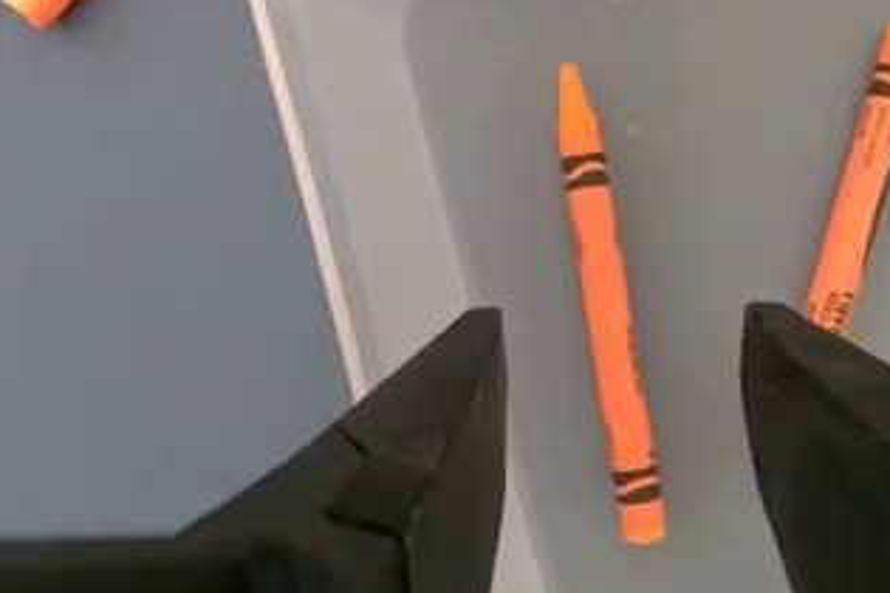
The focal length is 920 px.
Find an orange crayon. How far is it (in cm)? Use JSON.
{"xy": [577, 125], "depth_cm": 17.9}
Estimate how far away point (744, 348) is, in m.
0.105
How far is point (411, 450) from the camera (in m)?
0.070
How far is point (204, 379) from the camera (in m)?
0.189
